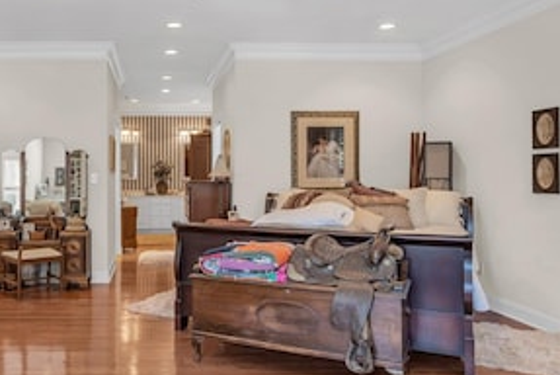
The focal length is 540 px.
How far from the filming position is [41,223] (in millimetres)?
5806

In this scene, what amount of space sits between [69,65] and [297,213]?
3218mm

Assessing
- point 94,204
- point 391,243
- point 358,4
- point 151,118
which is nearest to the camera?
point 391,243

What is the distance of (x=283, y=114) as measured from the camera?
651 cm

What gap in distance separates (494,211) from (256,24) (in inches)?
116

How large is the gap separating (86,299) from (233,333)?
2344 mm

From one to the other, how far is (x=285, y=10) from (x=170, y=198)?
6815mm

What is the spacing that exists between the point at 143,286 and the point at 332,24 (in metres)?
3.58

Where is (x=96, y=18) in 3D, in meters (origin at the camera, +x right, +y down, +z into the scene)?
(-1.79, -1.65, 4.97)

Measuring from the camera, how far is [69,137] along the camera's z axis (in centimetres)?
597

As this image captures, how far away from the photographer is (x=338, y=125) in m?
6.64

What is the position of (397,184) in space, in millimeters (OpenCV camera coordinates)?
(1279, -43, 6871)

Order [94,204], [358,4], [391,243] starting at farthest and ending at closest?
[94,204], [358,4], [391,243]

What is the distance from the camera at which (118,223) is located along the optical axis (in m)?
7.66

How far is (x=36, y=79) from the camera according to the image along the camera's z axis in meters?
5.83

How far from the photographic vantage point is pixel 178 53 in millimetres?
6702

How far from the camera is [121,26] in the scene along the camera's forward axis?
5.30 metres

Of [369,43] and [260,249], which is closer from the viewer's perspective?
[260,249]

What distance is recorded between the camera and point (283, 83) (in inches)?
257

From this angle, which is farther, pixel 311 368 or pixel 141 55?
pixel 141 55

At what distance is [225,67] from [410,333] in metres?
4.36

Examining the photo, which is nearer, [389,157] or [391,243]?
[391,243]

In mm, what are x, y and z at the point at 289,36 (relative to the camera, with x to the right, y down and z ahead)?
(47, -1677, 6125)
